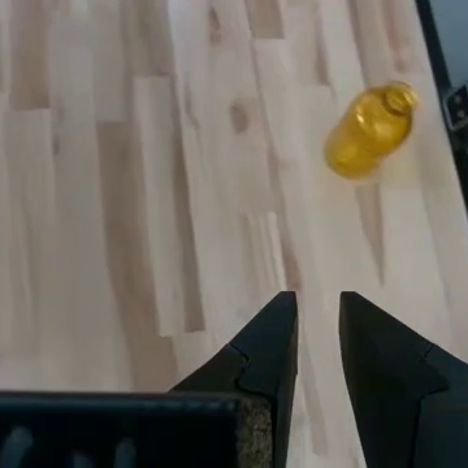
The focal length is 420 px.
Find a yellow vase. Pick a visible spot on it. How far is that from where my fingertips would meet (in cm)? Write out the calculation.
Where the fingertips would meet: at (323, 311), depth ≈ 11.0 cm
Yellow vase: at (369, 134), depth ≈ 39.2 cm
Forward = object depth - fingertip depth = 39.2 - 11.0 = 28.2 cm
Right of the fingertips ≈ 6.9 cm
Down from the fingertips ≈ -11.5 cm
Straight-line distance = √(forward² + right² + down²) = √(28.2² + 6.9² + (-11.5)²) = 31.2 cm
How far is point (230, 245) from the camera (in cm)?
44.3
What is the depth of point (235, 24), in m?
0.496
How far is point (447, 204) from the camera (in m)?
0.498
